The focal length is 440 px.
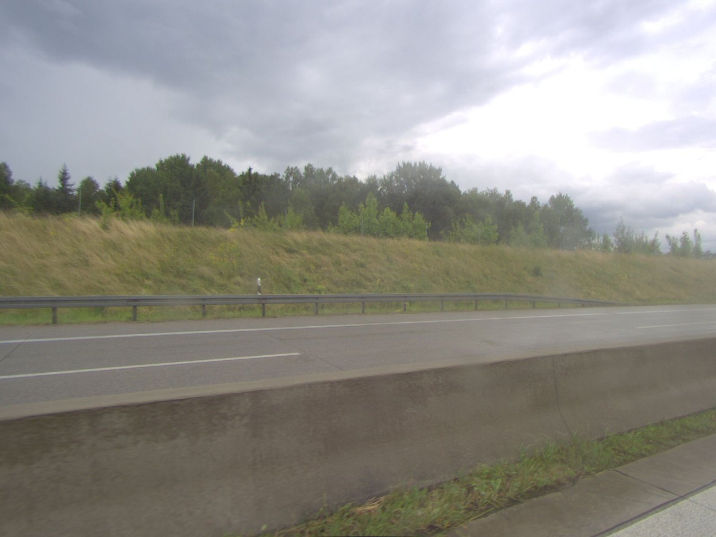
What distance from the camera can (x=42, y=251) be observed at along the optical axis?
17.5 meters

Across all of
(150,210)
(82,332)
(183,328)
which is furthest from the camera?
(150,210)

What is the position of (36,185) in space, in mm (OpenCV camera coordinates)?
(-50056, -12497, 70135)

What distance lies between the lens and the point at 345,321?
13.3 meters

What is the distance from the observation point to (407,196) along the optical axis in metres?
67.8

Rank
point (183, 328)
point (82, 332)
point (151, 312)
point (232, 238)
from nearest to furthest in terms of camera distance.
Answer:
1. point (82, 332)
2. point (183, 328)
3. point (151, 312)
4. point (232, 238)

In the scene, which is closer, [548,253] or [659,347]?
[659,347]

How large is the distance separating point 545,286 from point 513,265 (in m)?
2.51

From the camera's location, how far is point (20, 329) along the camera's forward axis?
35.0 feet

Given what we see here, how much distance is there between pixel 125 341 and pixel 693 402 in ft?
32.1

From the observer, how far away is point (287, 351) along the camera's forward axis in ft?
28.4

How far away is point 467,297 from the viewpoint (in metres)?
24.3

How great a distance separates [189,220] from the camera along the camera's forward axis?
22581 mm

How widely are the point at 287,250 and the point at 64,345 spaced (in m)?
14.8

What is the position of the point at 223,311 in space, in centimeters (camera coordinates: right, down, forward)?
(-454, 138, 1496)

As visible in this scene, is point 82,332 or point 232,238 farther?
point 232,238

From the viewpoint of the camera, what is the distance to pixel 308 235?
25131 millimetres

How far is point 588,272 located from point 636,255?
10.9m

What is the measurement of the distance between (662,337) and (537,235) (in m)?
36.1

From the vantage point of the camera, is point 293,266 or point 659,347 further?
point 293,266

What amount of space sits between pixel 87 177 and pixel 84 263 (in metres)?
73.3

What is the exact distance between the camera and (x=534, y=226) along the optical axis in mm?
39343

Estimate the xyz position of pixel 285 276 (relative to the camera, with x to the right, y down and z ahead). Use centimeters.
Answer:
(-340, 35, 2089)
